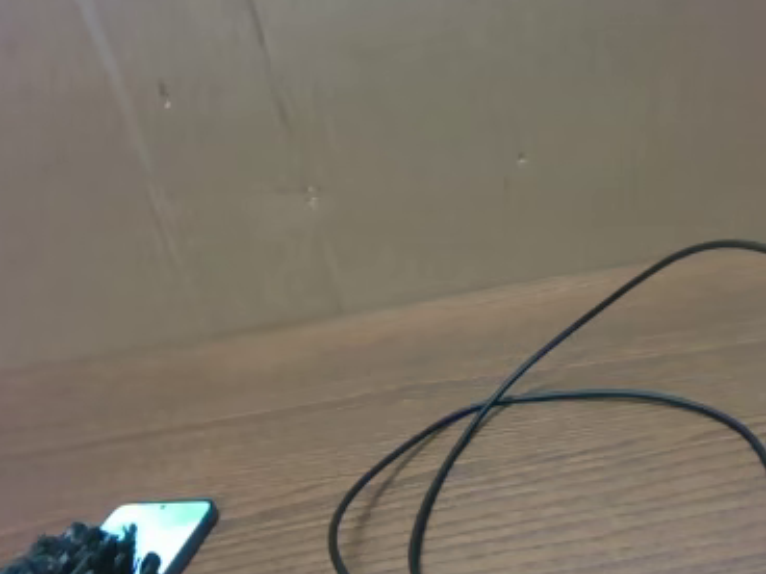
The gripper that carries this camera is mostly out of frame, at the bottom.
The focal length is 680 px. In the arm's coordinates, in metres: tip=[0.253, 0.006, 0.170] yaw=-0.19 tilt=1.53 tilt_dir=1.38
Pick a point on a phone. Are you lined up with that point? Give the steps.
Phone: at (175, 523)
Going straight down, the gripper lands: below the picture
Gap right in the picture: about -0.216 m
Gap up in the picture: about 0.238 m
Picture right, in the arm's axes = (cos(yaw), sin(yaw)) = (cos(-0.19), sin(-0.19)) = (0.982, -0.189)
Picture up, in the arm's axes = (-sin(yaw), cos(yaw)) = (0.189, 0.982)
Move = gap right * picture right + gap up * picture up = -0.216 * (0.982, -0.189) + 0.238 * (0.189, 0.982) = (-0.167, 0.275) m
Target = tip + move = (0.253, 0.006) + (-0.167, 0.275) = (0.086, 0.281) m
Length of the move = sqrt((-0.167)^2 + 0.275^2) = 0.322 m
Lined up (within 0.02 m)? 0.322 >= 0.02, so no
